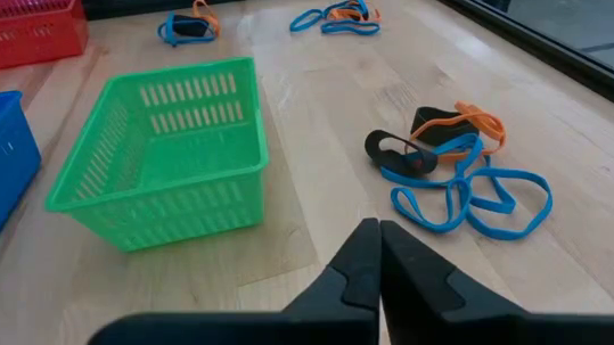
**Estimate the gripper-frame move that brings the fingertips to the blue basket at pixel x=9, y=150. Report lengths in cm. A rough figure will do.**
Left: 25 cm, then down: 2 cm, then forward: 15 cm

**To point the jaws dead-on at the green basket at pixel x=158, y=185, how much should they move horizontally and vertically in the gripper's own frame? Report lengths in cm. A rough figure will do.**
Left: 11 cm, then down: 2 cm

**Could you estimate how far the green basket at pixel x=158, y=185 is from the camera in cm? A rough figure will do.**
19 cm

